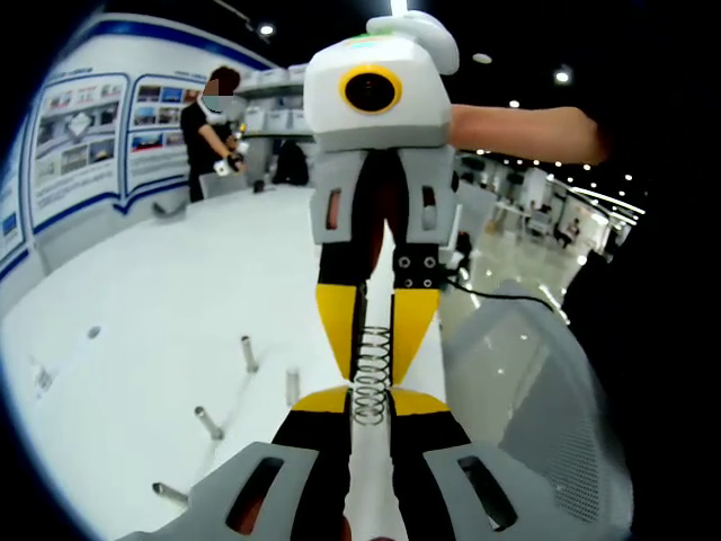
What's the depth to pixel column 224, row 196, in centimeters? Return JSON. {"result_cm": 117.8}
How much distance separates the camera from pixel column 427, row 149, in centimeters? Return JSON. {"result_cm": 11.9}
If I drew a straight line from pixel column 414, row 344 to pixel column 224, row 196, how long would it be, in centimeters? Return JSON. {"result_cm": 145.1}
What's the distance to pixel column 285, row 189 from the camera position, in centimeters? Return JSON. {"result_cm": 151.9}
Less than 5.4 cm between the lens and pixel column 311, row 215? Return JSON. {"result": false}
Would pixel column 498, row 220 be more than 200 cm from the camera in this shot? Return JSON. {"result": true}
